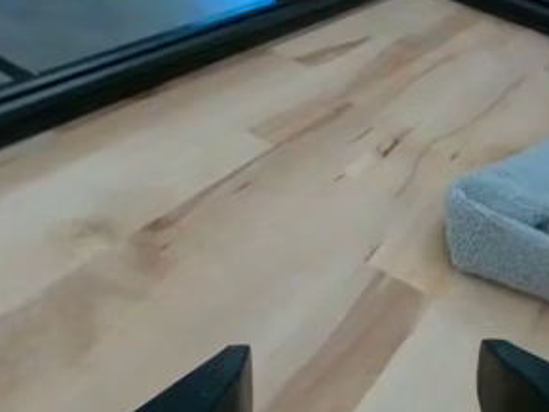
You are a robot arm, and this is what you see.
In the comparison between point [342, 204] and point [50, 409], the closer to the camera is point [50, 409].
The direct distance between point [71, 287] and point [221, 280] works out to 2.5 inches.
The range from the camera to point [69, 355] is 9.0 inches.
